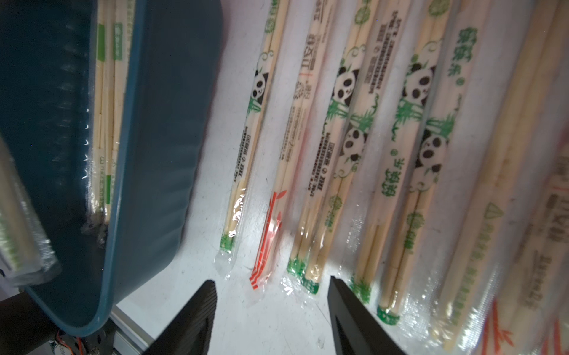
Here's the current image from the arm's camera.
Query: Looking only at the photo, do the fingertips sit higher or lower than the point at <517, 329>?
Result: higher
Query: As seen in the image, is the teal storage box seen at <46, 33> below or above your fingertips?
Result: above
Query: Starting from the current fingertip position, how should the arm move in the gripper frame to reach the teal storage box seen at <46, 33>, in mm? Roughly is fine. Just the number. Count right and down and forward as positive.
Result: (-201, -115, +141)
